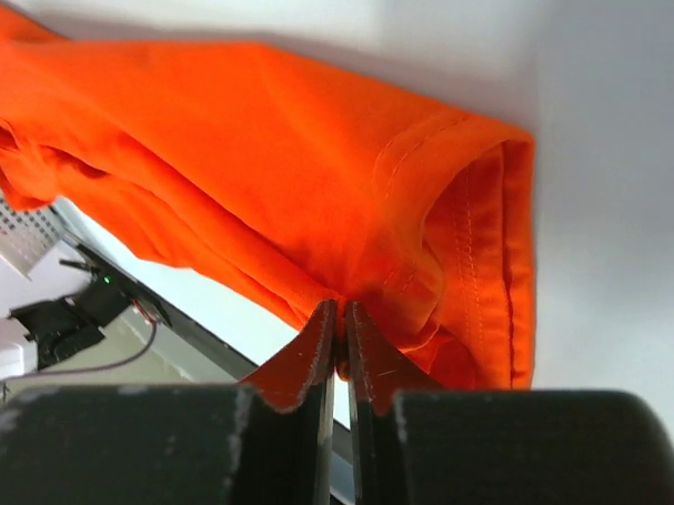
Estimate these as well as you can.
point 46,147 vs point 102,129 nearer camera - point 102,129
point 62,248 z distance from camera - 67 cm
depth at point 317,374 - 9 cm
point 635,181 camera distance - 10 cm
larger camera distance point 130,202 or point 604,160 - point 130,202
